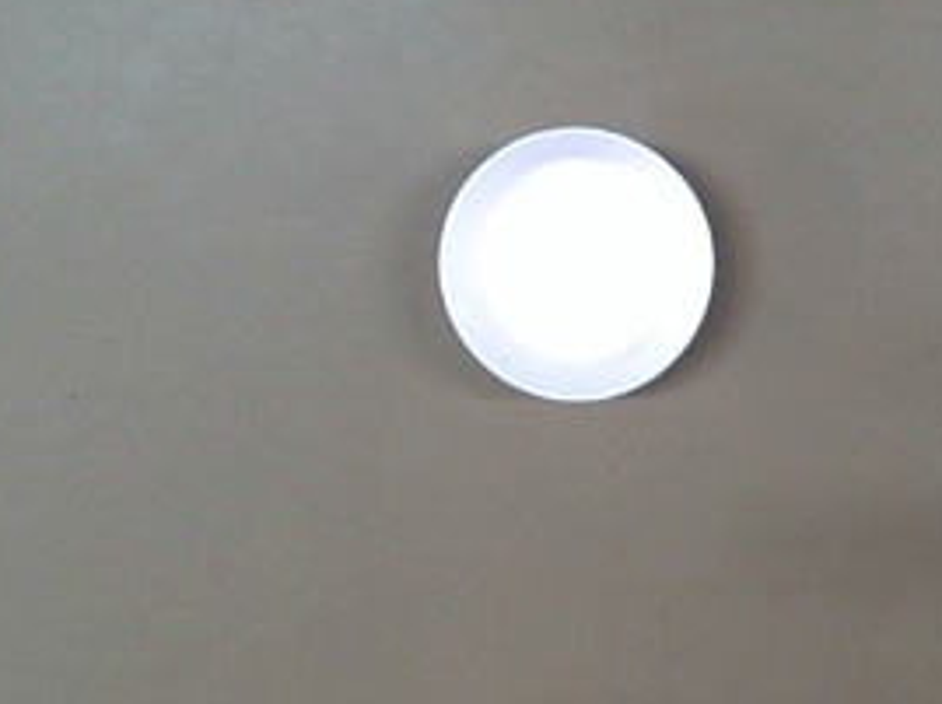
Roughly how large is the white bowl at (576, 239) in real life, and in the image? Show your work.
True size ≈ 12.2 cm
Opposite edges: (576, 127), (576, 401)
Size in pixels = 401 - 127 = 274 px
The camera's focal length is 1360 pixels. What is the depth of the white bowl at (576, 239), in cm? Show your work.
Distance from the camera = focal length * true size / size in pixels = 1360 * 12.2 / 274 = 60.6 cm
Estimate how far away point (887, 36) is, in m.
0.62
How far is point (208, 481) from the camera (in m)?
0.65
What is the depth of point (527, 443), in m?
0.65
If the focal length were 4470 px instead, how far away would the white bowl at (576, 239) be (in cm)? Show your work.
Distance from the camera = focal length * true size / size in pixels = 4470 * 12.2 / 274 = 199.0 cm
